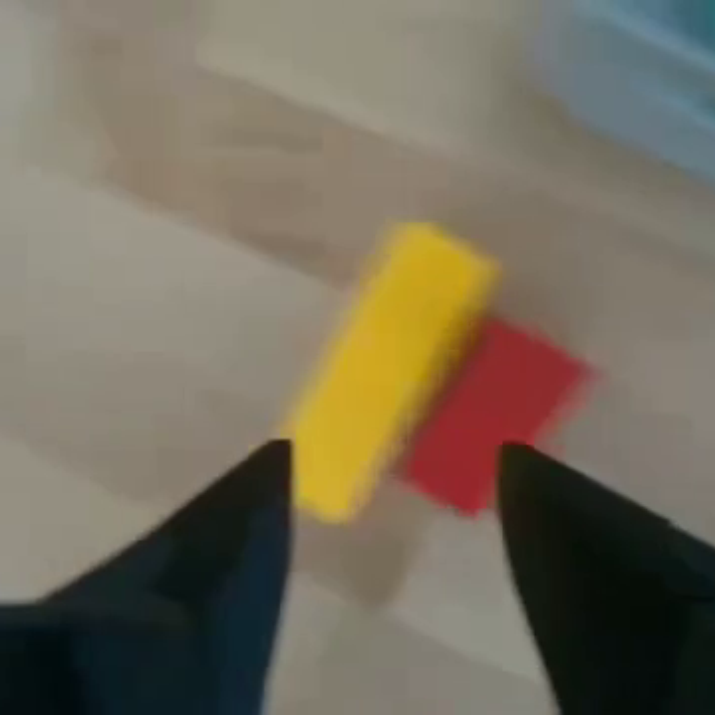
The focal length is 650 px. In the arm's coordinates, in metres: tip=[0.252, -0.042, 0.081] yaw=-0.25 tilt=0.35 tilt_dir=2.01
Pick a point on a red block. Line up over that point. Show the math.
Red block: pixel (497, 416)
Where the gripper would land: (433, 407)
Error right in the picture ≈ 0.016 m
Error up in the picture ≈ -0.001 m
Picture right, in the arm's axes = (cos(yaw), sin(yaw)) = (cos(-0.25), sin(-0.25)) = (0.969, -0.247)
Picture up, in the arm's axes = (-sin(yaw), cos(yaw)) = (0.247, 0.969)
Move = error right × picture right + error up × picture up = 0.016 × (0.969, -0.247) + (-0.001) × (0.247, 0.969) = (0.015, -0.005) m
New position = tip + move = (0.252, -0.042) + (0.015, -0.005) = (0.267, -0.047) m
Distance to move = √(0.015² + (-0.005)²) = 0.016 m
Lined up to begin with (within 0.02 m)? 0.016 < 0.02, so yes
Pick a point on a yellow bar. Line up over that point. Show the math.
Yellow bar: pixel (388, 372)
Where the gripper would land: (433, 407)
Error right in the picture ≈ -0.009 m
Error up in the picture ≈ 0.010 m
Picture right, in the arm's axes = (cos(yaw), sin(yaw)) = (cos(-0.25), sin(-0.25)) = (0.969, -0.247)
Picture up, in the arm's axes = (-sin(yaw), cos(yaw)) = (0.247, 0.969)
Move = error right × picture right + error up × picture up = -0.009 × (0.969, -0.247) + 0.010 × (0.247, 0.969) = (-0.006, 0.012) m
New position = tip + move = (0.252, -0.042) + (-0.006, 0.012) = (0.246, -0.030) m
Distance to move = √((-0.006)² + 0.012²) = 0.013 m
Lined up to begin with (within 0.02 m)? 0.013 < 0.02, so yes
